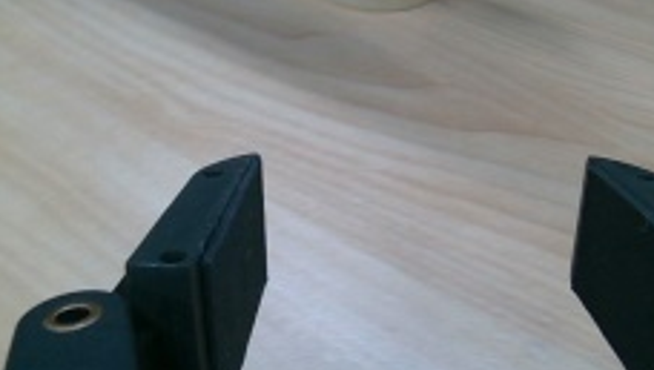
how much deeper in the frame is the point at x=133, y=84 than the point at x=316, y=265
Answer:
From the viewpoint, the point at x=133, y=84 is farther than the point at x=316, y=265 by approximately 48 mm.
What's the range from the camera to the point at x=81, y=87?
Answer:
Relative to the camera, the point at x=81, y=87 sits at a depth of 220 mm.
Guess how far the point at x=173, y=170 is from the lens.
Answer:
From where the picture was taken, the point at x=173, y=170 is about 195 mm away.
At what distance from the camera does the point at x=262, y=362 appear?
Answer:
The z-distance from the camera to the point at x=262, y=362 is 153 mm.
